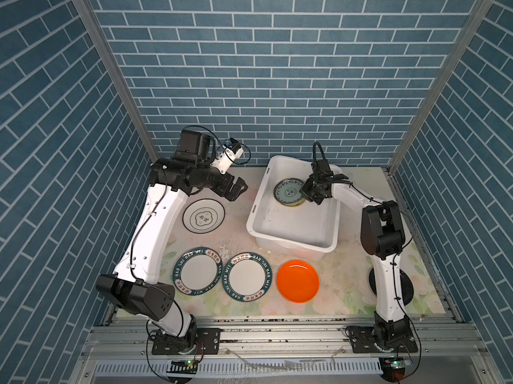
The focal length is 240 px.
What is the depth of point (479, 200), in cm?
75.5
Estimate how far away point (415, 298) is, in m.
0.839
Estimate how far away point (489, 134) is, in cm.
72.5
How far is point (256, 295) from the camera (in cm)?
82.9
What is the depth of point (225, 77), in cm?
91.1
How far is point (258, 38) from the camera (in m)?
0.809
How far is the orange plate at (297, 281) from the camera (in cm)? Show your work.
Edge pixels: (297, 259), (297, 303)
Real size ≈ 15.3 cm
Size in the image = 303 - 259 = 44 px
Depth = focal length × real size / size in the image = 240 × 15.3 / 44 = 83.5 cm
